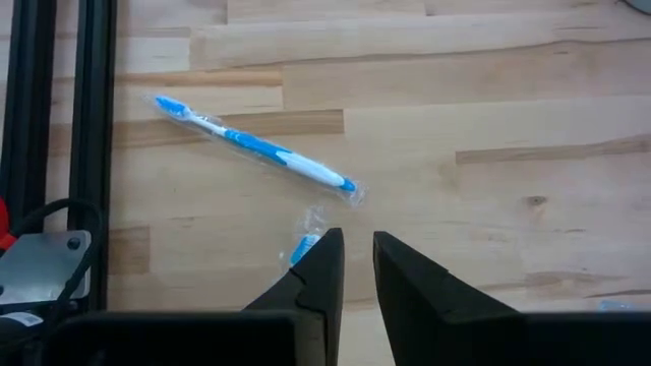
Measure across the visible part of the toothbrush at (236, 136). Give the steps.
True span ≈ 18.4 cm
Edge pixels: (155, 101), (356, 189)
Span in pixels = √((356 − 155)² + (189 − 101)²) = 219 px
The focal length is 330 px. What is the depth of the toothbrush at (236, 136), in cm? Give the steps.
Distance from the camera = focal length × true span ÷ span in pixels = 330 × 18.4 ÷ 219 = 27.7 cm
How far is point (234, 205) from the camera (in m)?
0.279
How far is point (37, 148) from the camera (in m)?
0.267
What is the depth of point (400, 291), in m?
0.079
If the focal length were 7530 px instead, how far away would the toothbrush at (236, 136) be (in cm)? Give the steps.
Distance from the camera = focal length × true span ÷ span in pixels = 7530 × 18.4 ÷ 219 = 632.7 cm
